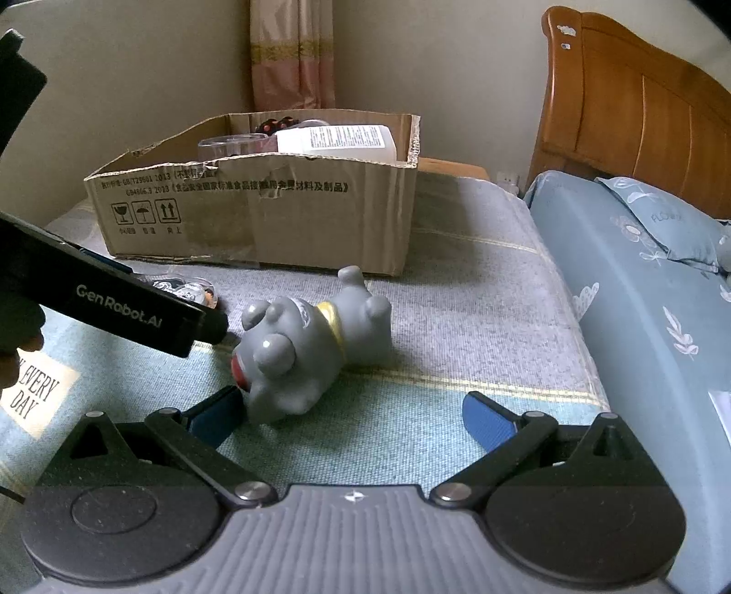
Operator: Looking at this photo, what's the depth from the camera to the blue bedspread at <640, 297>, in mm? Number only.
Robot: 416
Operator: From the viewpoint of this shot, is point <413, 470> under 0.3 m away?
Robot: Yes.
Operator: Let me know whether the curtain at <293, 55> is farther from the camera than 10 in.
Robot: Yes.
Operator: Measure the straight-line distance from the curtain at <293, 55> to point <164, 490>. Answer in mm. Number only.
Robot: 972
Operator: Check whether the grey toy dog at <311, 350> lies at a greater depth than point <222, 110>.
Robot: No.
